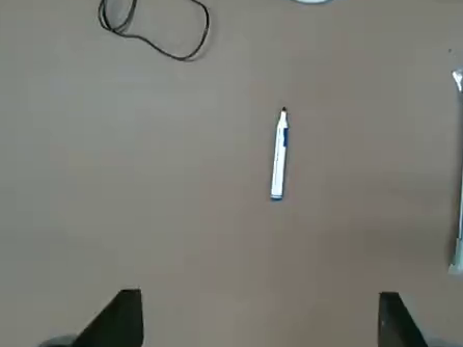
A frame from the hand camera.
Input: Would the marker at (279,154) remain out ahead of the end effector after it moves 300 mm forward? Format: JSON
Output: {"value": true}
